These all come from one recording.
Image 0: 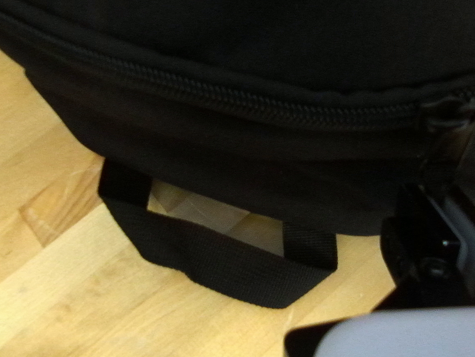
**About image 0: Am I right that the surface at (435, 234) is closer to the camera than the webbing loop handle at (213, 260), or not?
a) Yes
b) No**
a

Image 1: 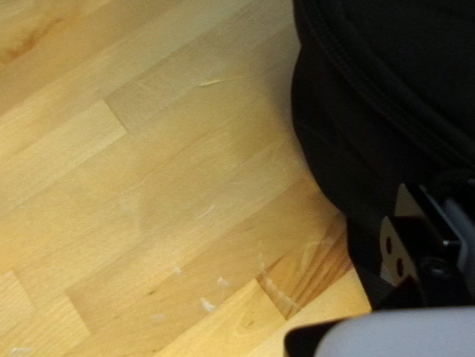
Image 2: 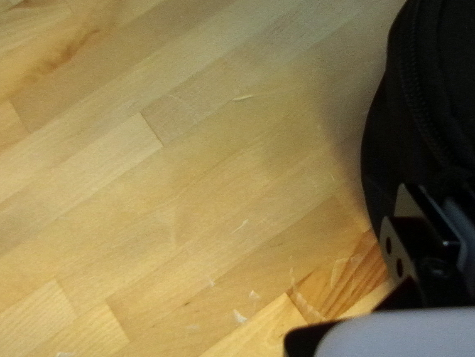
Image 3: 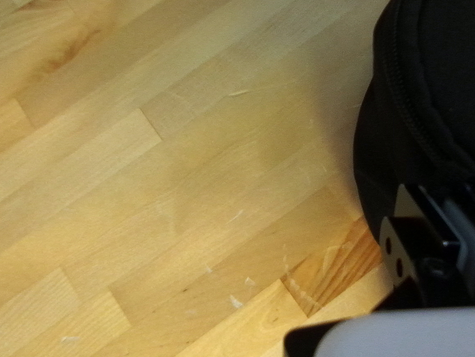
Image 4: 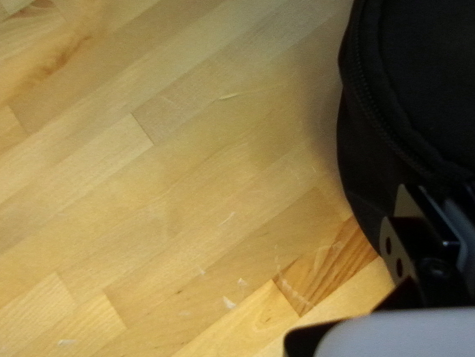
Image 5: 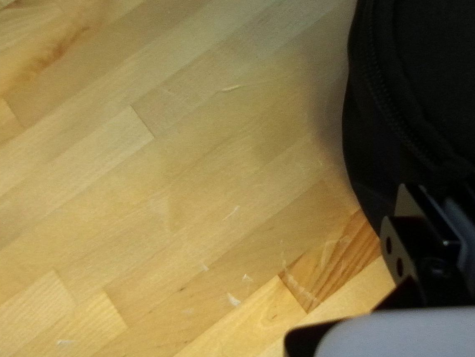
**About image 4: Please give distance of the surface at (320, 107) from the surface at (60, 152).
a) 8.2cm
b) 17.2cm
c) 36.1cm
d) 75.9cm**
b

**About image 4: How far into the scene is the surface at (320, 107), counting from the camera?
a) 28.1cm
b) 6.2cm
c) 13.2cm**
a

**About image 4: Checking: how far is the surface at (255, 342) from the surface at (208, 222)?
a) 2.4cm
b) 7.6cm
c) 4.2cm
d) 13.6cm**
b

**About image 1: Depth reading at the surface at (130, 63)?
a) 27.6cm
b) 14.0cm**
a

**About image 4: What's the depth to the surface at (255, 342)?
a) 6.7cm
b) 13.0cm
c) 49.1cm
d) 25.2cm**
d

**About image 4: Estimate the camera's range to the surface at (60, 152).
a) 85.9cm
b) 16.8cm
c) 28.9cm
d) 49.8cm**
c

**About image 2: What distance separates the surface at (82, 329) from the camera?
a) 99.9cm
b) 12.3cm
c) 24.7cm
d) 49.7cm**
c

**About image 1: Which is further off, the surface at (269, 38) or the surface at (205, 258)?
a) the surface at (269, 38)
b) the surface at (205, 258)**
a

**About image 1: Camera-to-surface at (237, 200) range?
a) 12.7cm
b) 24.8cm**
b

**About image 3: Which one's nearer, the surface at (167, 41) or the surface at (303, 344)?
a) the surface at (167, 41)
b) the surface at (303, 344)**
b

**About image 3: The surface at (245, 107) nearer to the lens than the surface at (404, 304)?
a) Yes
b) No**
b

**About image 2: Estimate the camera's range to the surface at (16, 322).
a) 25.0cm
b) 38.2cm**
a

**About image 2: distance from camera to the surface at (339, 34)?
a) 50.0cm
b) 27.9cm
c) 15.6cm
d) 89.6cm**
b

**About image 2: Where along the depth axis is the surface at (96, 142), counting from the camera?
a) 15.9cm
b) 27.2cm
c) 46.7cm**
b

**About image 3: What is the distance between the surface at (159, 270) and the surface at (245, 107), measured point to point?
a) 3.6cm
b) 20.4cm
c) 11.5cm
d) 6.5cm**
c

